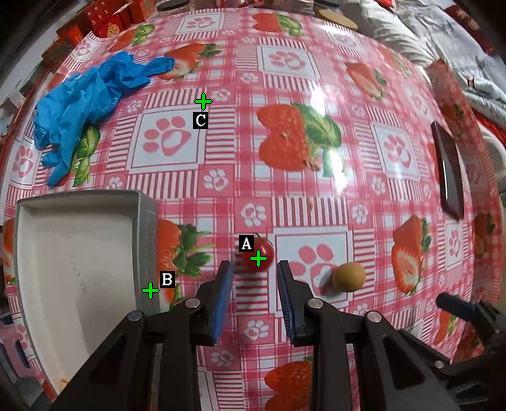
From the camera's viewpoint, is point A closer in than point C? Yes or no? Yes
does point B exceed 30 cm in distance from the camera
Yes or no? No
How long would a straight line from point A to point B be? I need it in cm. 8.2 cm
